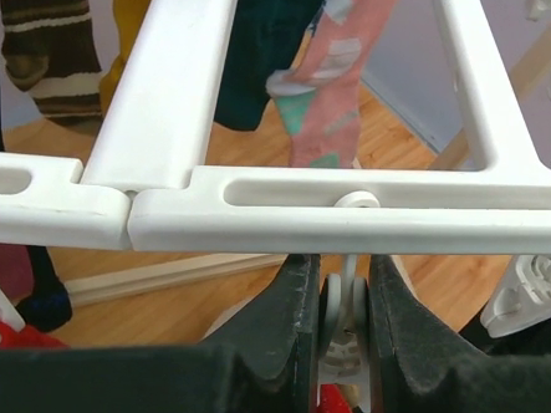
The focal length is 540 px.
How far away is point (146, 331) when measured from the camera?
589 mm

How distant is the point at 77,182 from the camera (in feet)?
0.41

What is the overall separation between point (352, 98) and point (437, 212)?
1.394ft

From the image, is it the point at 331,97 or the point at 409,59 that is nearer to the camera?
the point at 331,97

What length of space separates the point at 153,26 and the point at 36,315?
420 millimetres

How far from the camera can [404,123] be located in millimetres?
866

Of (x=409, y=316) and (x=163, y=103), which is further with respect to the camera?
(x=163, y=103)

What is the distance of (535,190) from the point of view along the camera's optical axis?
0.11m

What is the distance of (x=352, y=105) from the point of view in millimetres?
527

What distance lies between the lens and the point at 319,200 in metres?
0.12

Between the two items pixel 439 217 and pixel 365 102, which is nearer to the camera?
pixel 439 217

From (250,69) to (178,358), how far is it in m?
0.44

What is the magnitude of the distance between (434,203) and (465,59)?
2.44 inches

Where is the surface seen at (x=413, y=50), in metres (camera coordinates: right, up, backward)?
(0.229, 0.259, -0.862)

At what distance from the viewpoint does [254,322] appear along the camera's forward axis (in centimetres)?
9.1

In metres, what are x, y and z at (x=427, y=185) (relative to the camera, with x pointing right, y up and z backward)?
(0.034, 0.005, -0.115)

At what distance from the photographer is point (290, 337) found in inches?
3.31

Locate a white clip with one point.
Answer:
(346, 321)
